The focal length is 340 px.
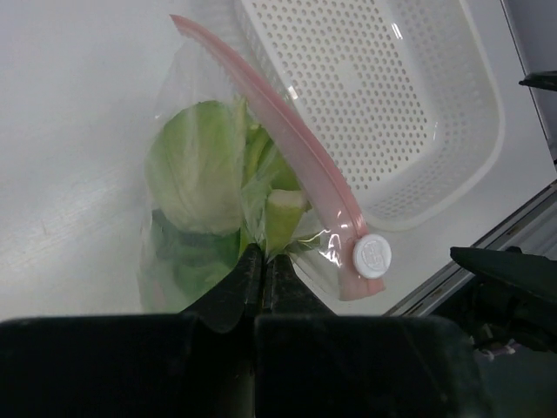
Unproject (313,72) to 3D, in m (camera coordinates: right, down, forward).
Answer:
(0.039, -0.168, 0.404)

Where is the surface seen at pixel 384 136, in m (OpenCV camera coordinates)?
(0.134, -0.101, 0.442)

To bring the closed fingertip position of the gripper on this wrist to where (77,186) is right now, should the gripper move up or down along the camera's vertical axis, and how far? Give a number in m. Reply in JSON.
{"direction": "up", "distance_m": 0.043}

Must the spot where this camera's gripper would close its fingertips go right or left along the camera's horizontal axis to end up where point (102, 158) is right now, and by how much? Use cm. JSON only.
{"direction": "left", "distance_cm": 17.2}

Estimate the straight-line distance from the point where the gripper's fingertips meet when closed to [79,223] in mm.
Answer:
266

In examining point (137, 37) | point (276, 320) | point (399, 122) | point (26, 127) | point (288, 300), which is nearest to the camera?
point (276, 320)

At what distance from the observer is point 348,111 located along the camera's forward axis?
0.42 meters

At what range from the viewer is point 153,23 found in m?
0.35

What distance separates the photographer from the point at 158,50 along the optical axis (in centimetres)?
35.1

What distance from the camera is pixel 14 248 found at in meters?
0.32

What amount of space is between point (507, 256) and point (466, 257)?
0.080ft

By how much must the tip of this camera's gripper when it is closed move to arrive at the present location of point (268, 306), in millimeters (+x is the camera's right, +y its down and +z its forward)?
(3, 6, -66)

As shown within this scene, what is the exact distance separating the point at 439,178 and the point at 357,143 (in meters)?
0.11

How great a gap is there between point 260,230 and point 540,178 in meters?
0.60

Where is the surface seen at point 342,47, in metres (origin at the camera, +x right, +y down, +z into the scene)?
(0.075, -0.204, 0.415)

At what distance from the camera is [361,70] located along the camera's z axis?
0.42 metres

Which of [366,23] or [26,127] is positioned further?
[366,23]

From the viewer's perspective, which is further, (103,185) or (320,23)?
(320,23)

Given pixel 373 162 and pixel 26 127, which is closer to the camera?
pixel 26 127

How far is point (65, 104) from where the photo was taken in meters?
0.33

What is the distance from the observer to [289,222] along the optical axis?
0.13 m

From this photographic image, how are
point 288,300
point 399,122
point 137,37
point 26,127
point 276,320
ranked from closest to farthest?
point 276,320
point 288,300
point 26,127
point 137,37
point 399,122

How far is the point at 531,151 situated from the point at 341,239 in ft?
1.90

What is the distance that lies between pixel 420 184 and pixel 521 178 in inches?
9.32

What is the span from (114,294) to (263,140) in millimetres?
284

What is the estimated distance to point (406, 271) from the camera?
1.543 ft

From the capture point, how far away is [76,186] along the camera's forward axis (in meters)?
0.33
